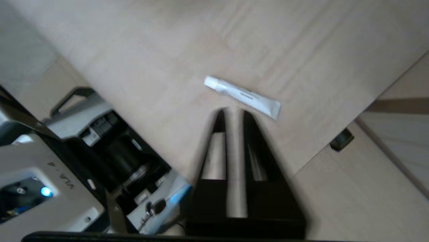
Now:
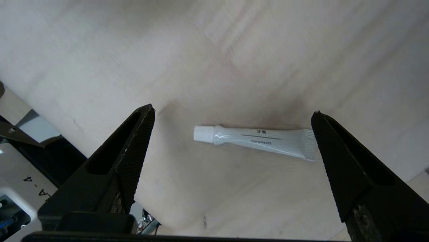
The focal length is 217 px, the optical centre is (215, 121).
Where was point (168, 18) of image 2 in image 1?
[188, 17]
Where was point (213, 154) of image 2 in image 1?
[215, 106]
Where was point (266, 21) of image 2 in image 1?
[249, 19]
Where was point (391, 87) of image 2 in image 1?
[329, 60]
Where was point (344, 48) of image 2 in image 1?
[297, 35]
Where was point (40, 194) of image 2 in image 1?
[61, 177]
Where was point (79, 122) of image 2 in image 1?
[124, 85]
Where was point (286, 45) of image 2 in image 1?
[261, 34]
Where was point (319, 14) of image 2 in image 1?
[281, 15]
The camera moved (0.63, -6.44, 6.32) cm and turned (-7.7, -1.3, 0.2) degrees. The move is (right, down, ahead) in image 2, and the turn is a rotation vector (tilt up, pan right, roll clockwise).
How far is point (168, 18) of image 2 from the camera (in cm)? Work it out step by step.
Match in image 1: (188, 17)
Lens distortion: small
With the camera's turn undone = (188, 17) rotated by (7.7, 1.3, -0.2) degrees = (191, -21)
Disparity in y = -21 - 18 = -39 px
Pixels from centre = -21 - 121 = -142 px
Depth = (focal length * move down - pixels from centre * move ahead) / disparity = (217 * (-6.44) - (-142) * 6.32) / (-39) = (-1397.48 - (-897.44)) / (-39) = -500.04 / (-39) = 12.8 cm
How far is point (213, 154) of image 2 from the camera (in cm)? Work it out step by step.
Match in image 1: (215, 106)
Lens distortion: small
With the camera's turn undone = (215, 106) rotated by (7.7, 1.3, -0.2) degrees = (220, 76)
Disparity in y = 76 - 154 = -78 px
Pixels from centre = 76 - 121 = -45 px
Depth = (focal length * move down - pixels from centre * move ahead) / disparity = (217 * (-6.44) - (-45) * 6.32) / (-78) = (-1397.48 - (-284.4)) / (-78) = -1113.08 / (-78) = 14.3 cm
